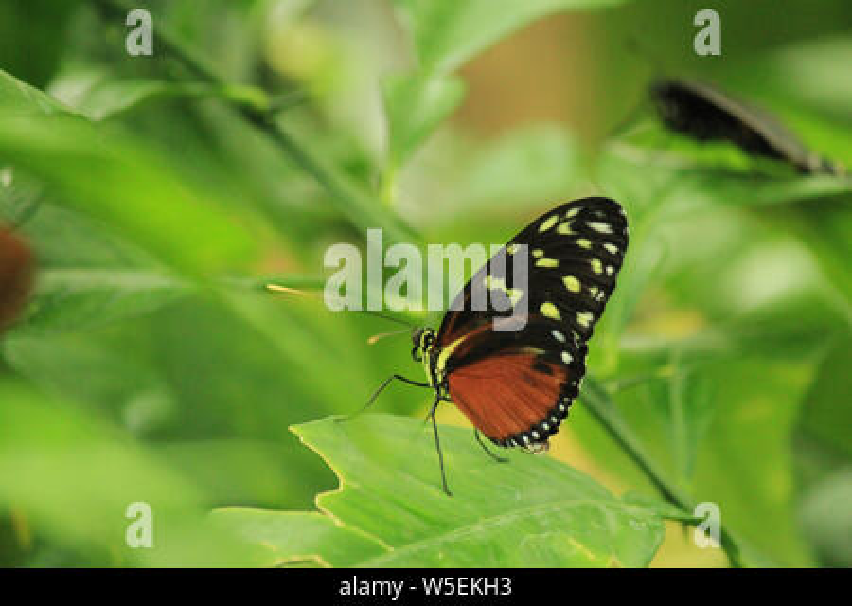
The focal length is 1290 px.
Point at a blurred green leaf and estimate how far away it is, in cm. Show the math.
Location: (470, 514)
Edge pixels: (239, 517), (659, 536)
Size in pixels = √((659 − 239)² + (536 − 517)²) = 420 px
Real size ≈ 6.3 cm
Depth = focal length × real size ÷ size in pixels = 1290 × 6.3 ÷ 420 = 19.4 cm
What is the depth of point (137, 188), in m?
0.13
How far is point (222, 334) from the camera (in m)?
0.30
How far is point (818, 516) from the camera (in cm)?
28.3
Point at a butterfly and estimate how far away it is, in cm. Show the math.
Location: (546, 338)
Edge pixels: (443, 489), (610, 201)
Size in pixels = √((610 − 443)² + (489 − 201)²) = 333 px
Real size ≈ 5.8 cm
Depth = focal length × real size ÷ size in pixels = 1290 × 5.8 ÷ 333 = 22.5 cm
